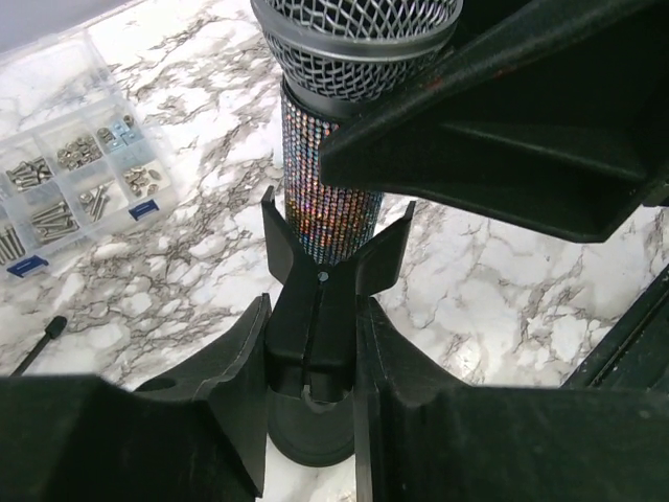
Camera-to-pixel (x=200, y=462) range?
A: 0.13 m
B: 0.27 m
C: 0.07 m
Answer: C
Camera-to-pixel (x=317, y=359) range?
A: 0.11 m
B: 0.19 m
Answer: A
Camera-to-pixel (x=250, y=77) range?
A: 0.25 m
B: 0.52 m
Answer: B
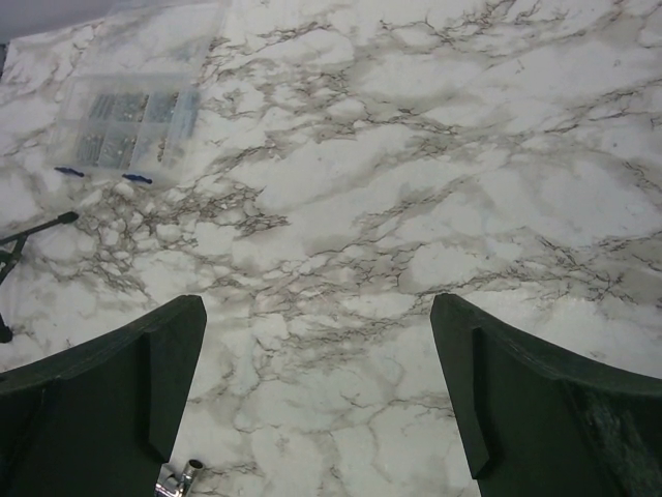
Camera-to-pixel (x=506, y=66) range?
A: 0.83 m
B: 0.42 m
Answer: B
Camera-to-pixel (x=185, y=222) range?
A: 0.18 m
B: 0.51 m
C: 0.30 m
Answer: B
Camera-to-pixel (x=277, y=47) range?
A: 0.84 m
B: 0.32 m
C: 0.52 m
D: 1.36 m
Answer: C
